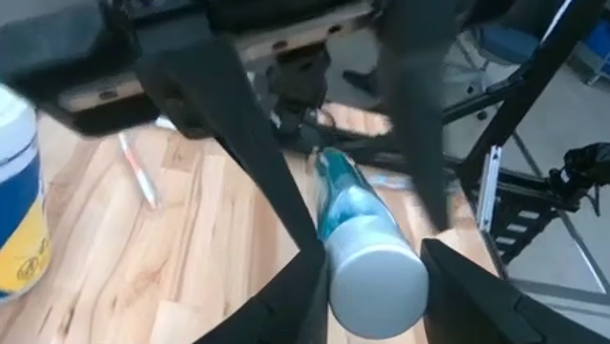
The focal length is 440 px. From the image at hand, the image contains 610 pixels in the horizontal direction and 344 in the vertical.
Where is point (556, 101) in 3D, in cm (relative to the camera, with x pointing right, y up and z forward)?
(215.8, 60.9, 362.7)

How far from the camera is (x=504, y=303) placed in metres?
0.069

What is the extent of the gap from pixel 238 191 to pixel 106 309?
0.811 ft

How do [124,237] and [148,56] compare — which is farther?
[124,237]

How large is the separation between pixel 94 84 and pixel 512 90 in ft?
2.283

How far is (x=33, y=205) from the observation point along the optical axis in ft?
1.338

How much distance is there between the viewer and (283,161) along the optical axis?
0.141 meters

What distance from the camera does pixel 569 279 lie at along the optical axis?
1.965 m

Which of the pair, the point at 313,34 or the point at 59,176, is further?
the point at 59,176

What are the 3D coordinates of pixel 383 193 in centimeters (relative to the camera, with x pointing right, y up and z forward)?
(13.6, -3.7, 75.0)

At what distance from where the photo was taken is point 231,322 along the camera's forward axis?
0.217ft

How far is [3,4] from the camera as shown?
2401 mm

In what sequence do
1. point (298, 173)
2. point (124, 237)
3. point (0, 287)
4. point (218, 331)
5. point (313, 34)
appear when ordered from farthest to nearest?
point (298, 173), point (124, 237), point (0, 287), point (313, 34), point (218, 331)

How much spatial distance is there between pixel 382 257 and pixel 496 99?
0.698m

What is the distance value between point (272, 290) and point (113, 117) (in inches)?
4.86

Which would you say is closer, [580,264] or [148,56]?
[148,56]

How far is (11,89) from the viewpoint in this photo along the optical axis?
134 mm

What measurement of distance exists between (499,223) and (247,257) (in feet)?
1.880

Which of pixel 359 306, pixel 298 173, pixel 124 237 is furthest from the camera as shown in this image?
pixel 298 173

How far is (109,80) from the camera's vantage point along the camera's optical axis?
5.88 inches

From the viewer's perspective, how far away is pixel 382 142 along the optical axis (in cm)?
77.7

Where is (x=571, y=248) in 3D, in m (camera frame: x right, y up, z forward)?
(1.377, -0.393, 2.158)

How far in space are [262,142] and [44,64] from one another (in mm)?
66
